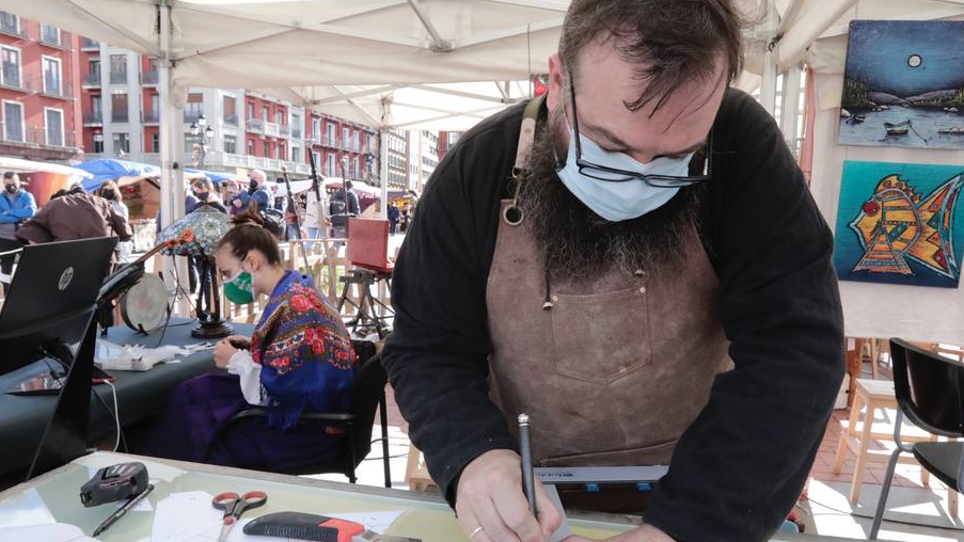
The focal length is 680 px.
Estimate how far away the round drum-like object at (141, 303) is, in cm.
310.0
